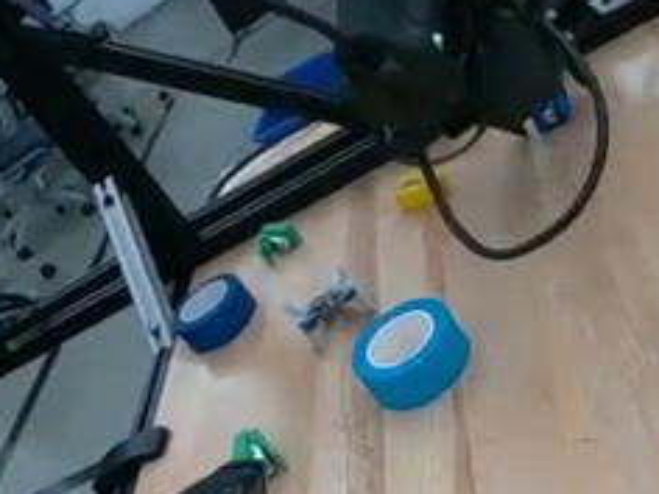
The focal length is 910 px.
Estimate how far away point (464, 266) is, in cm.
56.2
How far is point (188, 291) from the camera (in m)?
0.77
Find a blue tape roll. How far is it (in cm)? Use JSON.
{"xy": [414, 347], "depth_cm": 47.8}
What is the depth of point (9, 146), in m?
3.84
